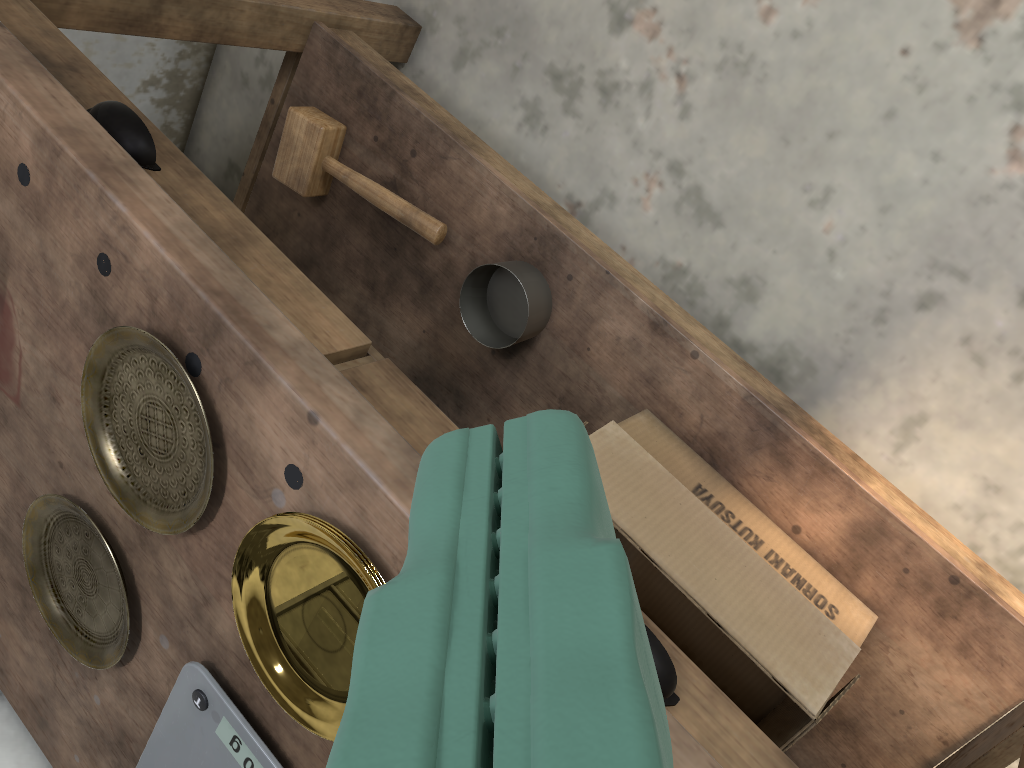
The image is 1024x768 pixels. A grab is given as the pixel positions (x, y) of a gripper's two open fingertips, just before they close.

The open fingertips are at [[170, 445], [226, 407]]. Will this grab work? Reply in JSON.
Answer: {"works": true}

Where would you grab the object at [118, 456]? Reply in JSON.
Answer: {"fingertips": [[164, 436], [171, 329]]}

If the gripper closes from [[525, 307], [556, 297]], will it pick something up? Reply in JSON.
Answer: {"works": true}

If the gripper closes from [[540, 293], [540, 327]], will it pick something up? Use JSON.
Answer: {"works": false, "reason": "too_narrow"}

